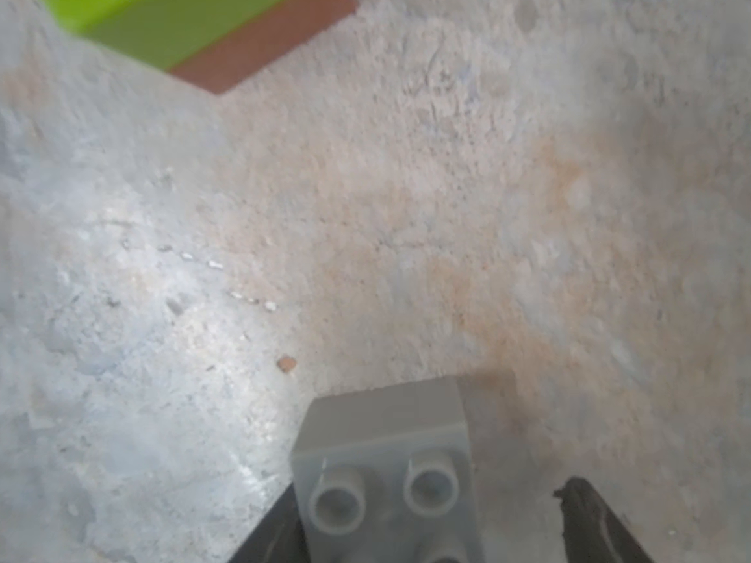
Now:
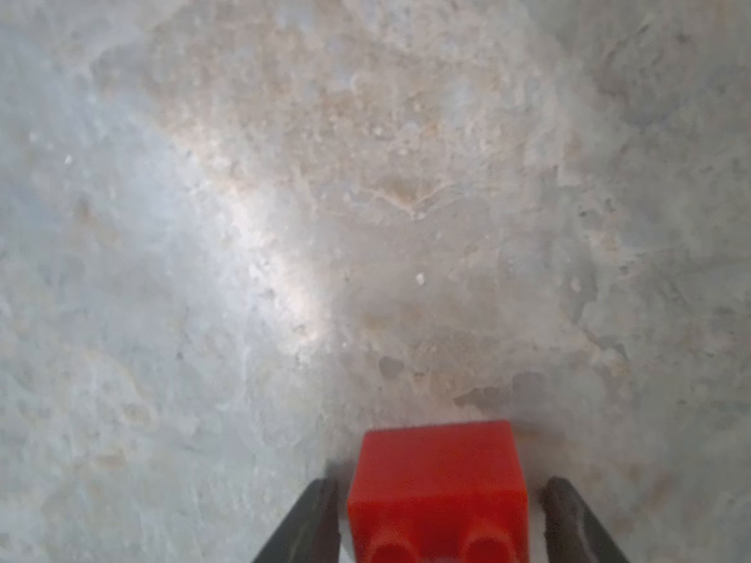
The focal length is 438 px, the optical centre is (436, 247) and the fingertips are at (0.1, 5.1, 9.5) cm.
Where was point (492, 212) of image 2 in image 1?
out of view
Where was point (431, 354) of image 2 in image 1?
out of view
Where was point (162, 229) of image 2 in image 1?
out of view
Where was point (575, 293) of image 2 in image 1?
[74, 517]
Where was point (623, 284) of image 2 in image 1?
[118, 505]
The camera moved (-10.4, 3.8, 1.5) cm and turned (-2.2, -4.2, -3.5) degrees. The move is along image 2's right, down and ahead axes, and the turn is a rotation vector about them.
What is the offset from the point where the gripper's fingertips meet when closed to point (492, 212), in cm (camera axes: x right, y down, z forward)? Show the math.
Same point in image 1: out of view, so can't triangulate
Estimated depth: about 8.6 cm
Right of the camera = (x - centre x) * depth / focal length = (492 - 436) * 8.6 / 438 = 1.1 cm
Down from the camera = (y - centre y) * depth / focal length = (212 - 247) * 8.6 / 438 = -0.7 cm
From the fingertips = (right, down, depth) - fingertips = (1.1, -0.7, 8.6) - (0.1, 5.1, 9.5) = (1.0, -5.8, -0.9) cm
Is that point where the fingertips would close? no
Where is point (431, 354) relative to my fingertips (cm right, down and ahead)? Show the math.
Same point in image 1: out of view, so can't triangulate
Estimated depth: about 9.1 cm
Right of the camera = (x - centre x) * depth / focal length = (431 - 436) * 9.1 / 438 = -0.1 cm
Down from the camera = (y - centre y) * depth / focal length = (354 - 247) * 9.1 / 438 = 2.2 cm
From the fingertips = (right, down, depth) - fingertips = (-0.1, 2.2, 9.1) - (0.1, 5.1, 9.5) = (-0.2, -2.9, -0.4) cm
Is that point where the fingertips would close? no
